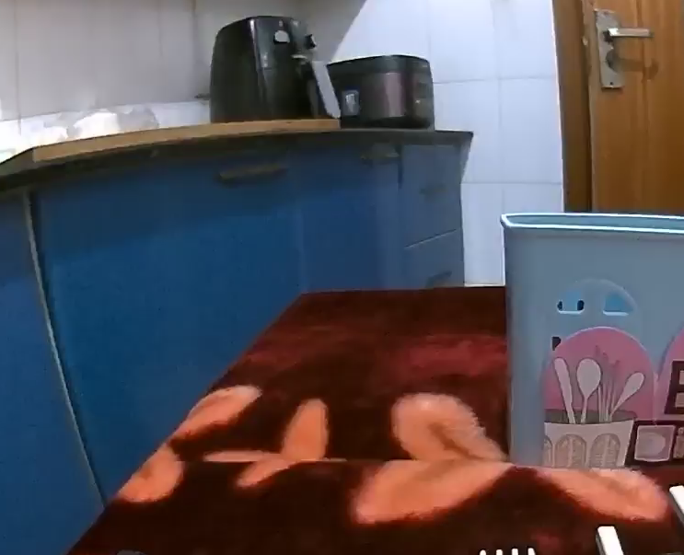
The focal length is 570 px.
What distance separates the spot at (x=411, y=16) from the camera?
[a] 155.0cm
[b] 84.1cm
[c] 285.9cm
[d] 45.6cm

[a] 155.0cm

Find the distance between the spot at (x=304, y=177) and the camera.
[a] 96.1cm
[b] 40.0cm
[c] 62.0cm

[a] 96.1cm

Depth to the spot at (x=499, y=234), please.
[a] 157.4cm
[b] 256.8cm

[a] 157.4cm

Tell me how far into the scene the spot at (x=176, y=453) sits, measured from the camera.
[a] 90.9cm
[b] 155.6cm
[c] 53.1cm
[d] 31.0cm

[d] 31.0cm

